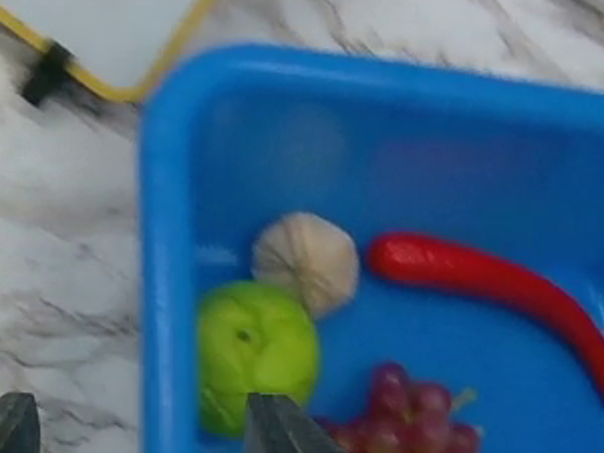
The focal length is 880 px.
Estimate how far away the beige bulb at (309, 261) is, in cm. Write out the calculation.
True size: about 4.9 cm
Edges: (264, 231), (355, 291)
Size in the image = sqrt((355 - 264)^2 + (291 - 231)^2) = 109 px
Distance = focal length * true size / size in the image = 880 * 4.9 / 109 = 39.6 cm
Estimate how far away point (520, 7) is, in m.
0.514
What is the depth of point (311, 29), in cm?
47.1
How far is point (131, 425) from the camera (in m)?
0.392
